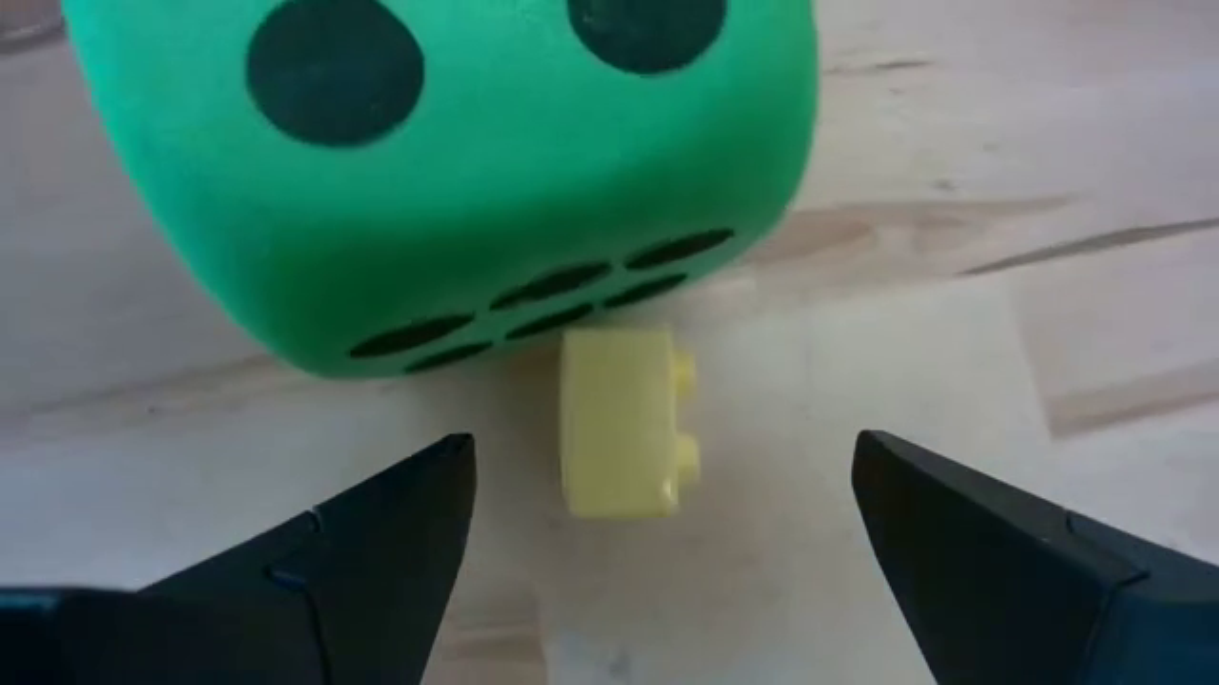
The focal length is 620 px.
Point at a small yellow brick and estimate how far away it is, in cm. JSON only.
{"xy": [623, 427], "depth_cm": 10.7}
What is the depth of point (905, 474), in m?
0.090
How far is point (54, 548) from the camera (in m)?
0.124
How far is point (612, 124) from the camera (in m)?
0.063
